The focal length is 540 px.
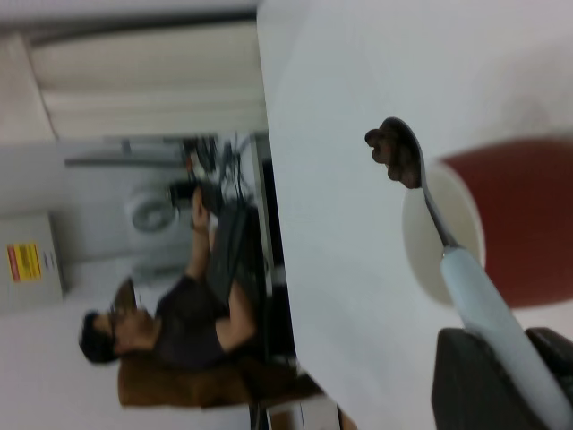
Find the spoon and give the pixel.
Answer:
(465, 278)

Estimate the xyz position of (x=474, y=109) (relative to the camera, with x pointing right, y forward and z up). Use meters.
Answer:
(0.133, 0.380, 0.076)

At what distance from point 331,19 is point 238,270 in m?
0.93

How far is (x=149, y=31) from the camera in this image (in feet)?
2.75

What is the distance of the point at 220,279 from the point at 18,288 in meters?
1.27

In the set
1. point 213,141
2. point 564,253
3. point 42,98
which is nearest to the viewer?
point 564,253

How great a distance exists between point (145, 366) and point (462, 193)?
5.196ft

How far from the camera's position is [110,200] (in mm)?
2405

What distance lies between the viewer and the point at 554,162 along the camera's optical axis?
265 millimetres

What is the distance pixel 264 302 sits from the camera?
4.736 feet

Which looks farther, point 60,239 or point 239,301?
point 60,239

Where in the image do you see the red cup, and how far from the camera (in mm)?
(514, 220), 247 mm

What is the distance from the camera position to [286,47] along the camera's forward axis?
74.9 cm

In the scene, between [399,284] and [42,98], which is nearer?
[399,284]

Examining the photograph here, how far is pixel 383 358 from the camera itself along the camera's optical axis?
0.59m

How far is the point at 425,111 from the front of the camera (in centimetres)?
43.8

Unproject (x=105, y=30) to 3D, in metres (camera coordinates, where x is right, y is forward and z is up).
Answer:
(-0.271, 0.843, 0.292)

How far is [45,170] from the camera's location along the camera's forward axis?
2313 mm

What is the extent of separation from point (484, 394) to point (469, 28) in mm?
334
